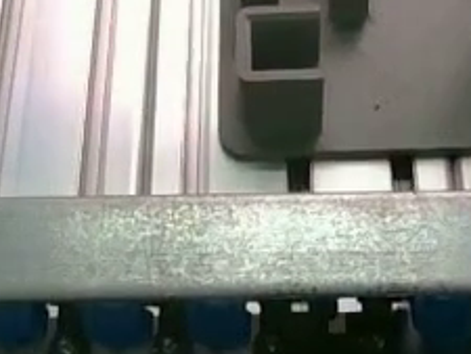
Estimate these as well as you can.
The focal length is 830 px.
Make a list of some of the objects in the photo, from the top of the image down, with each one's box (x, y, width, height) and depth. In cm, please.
1. blue plastic clamp: [184, 300, 69, 52], 15.3 cm
2. blue plastic clamp: [80, 302, 75, 50], 15.2 cm

